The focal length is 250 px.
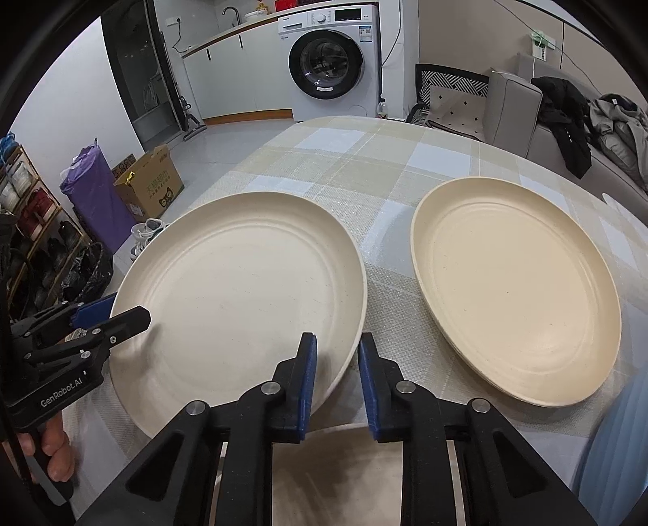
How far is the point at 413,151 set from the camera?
0.275 m

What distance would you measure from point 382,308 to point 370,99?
1.602m

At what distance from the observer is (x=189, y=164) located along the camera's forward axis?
4.849 ft

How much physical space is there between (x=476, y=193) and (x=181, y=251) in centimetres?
27.6

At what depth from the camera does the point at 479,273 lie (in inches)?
6.13

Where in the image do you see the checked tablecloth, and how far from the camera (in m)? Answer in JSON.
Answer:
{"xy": [364, 161], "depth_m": 0.266}

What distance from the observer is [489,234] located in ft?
0.568

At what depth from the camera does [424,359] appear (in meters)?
0.136

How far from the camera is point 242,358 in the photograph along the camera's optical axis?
0.479 feet

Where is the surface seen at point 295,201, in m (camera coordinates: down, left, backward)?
(-0.063, 0.032, -0.191)

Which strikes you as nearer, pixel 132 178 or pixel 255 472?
pixel 255 472

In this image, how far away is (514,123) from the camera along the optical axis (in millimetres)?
808

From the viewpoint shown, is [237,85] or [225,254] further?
[237,85]

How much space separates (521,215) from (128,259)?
57.26 inches

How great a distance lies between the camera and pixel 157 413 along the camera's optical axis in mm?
114

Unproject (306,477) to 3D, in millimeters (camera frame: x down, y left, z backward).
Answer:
(105, 15, -101)

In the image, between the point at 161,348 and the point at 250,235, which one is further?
the point at 250,235

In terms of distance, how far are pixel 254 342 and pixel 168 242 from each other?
129 mm
